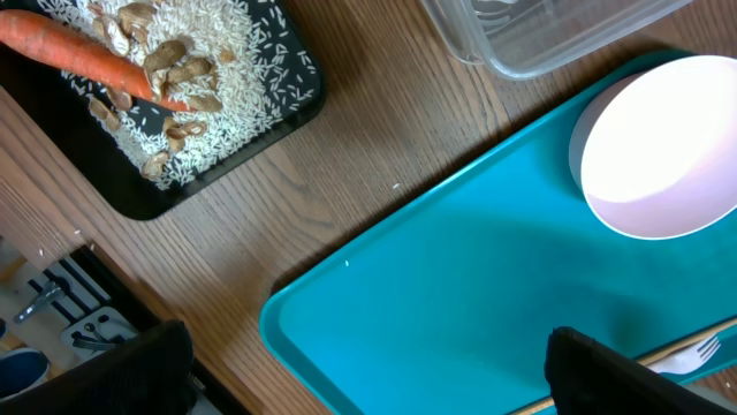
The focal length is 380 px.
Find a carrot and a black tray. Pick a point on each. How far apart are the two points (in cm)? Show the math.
Carrot: pixel (37, 36), depth ~ 24.4 cm
Black tray: pixel (31, 81), depth ~ 27.3 cm
Difference across the image ~ 3.6 cm
Depth difference = 27.3 - 24.4 = 2.9 cm
Distance = sqrt(difference across the image**2 + depth difference**2) = sqrt(3.6**2 + 2.9**2) = 4.6 cm
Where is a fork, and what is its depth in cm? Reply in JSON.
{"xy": [679, 363], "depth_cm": 35.0}
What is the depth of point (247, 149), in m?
0.294
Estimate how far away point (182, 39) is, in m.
0.252
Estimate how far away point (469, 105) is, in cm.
28.2
